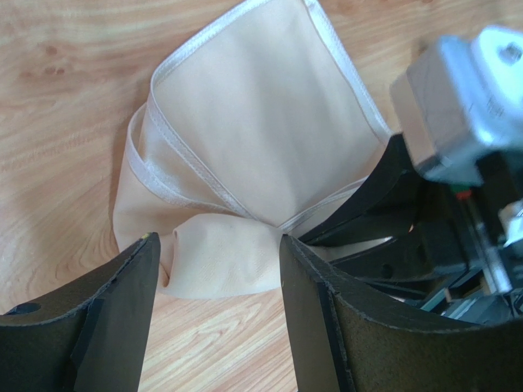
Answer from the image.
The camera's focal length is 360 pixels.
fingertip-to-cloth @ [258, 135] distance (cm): 12
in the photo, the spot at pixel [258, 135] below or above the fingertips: above
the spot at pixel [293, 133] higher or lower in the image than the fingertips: higher
